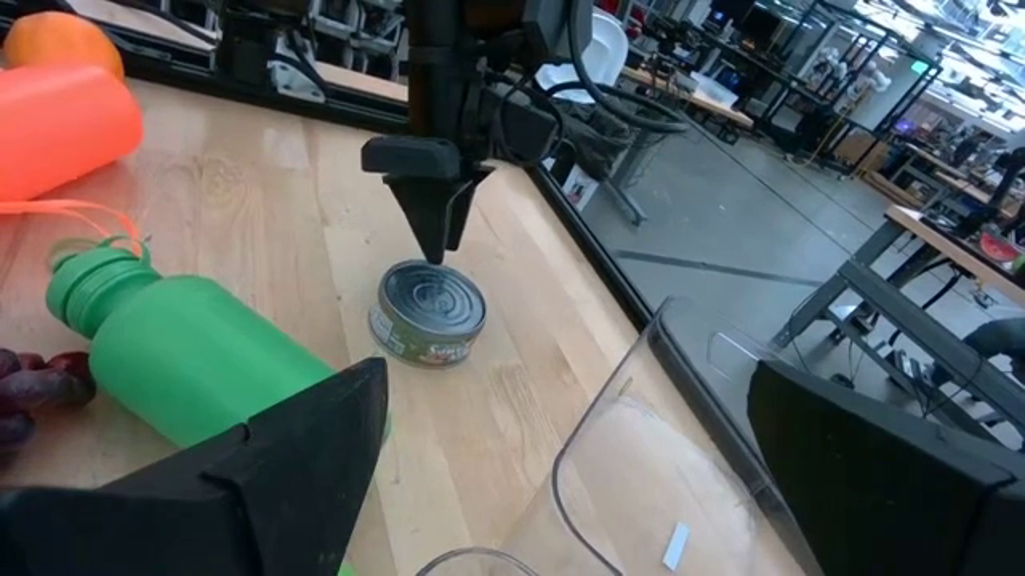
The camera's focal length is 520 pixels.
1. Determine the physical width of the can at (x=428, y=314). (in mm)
77 millimetres.
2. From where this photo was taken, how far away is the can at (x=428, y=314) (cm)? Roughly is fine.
37 centimetres.
